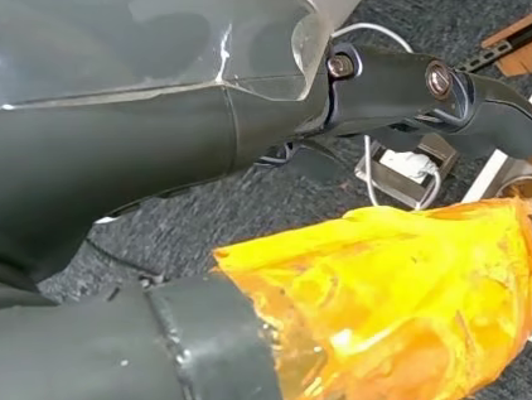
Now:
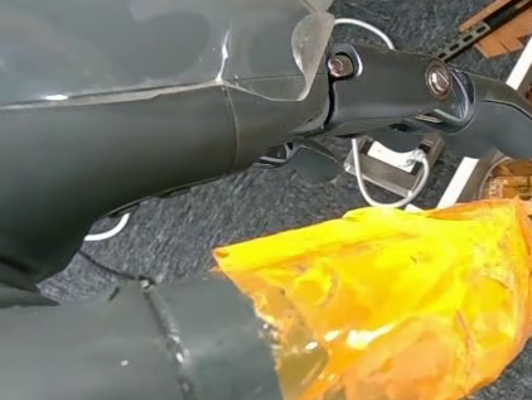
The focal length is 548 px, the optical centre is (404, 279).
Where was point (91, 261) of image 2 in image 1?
[94, 247]
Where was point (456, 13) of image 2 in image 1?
[480, 28]
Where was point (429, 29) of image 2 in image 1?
[450, 42]
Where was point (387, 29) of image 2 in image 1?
[409, 38]
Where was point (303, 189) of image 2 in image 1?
[312, 191]
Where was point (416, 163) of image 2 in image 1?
[427, 175]
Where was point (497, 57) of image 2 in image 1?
[516, 77]
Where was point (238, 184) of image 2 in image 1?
[247, 180]
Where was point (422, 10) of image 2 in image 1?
[446, 23]
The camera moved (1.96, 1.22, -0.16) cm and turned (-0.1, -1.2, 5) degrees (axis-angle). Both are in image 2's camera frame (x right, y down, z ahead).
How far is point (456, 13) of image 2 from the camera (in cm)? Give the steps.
Same point in image 1: (480, 28)
Lens distortion: small
Corrected for the turn = (480, 28) rotated by (0.1, 1.2, -5) degrees = (469, 20)
Parallax in x = 469 − 456 = 13 px
Pixels from centre = 469 − 404 = 65 px
Depth = (focal length × move right − pixels from centre × move ahead) ÷ parallax = (548 × 1.96 − 65 × (-0.16)) ÷ 13 = (1074.08 − (-10.4)) ÷ 13 = 1084.48 ÷ 13 = 83.4 cm
